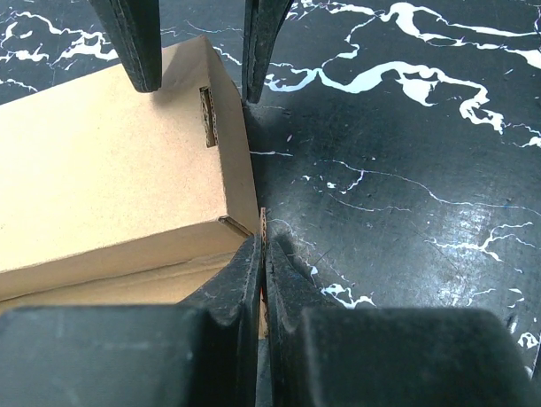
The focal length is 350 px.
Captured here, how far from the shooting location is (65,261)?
0.147 meters

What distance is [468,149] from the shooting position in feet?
0.553

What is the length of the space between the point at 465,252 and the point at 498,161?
47 millimetres

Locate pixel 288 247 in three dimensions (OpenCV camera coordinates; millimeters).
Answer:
(9, 22, 175)

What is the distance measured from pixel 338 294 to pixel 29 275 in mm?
144

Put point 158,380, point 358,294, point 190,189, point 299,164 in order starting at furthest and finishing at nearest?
point 299,164, point 358,294, point 190,189, point 158,380

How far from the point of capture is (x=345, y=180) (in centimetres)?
17.8

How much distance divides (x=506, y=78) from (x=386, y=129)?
64 millimetres

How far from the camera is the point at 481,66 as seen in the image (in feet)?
0.587

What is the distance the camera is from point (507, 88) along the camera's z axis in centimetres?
17.3

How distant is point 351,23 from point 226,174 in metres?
0.132

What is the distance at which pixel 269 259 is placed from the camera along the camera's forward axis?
0.116m

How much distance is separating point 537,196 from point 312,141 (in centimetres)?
10.8

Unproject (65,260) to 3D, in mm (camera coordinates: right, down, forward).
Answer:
(-87, 24, 146)

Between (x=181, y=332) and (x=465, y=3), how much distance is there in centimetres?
23.2

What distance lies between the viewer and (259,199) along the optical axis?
0.611 ft

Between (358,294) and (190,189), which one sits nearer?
(190,189)

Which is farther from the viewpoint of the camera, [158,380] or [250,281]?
[250,281]

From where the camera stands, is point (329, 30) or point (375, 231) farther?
point (329, 30)

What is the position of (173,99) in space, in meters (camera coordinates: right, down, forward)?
(-0.043, -0.046, 0.153)

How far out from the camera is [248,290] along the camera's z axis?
8.9cm

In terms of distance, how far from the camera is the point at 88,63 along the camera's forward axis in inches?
9.73

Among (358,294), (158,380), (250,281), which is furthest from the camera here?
(358,294)
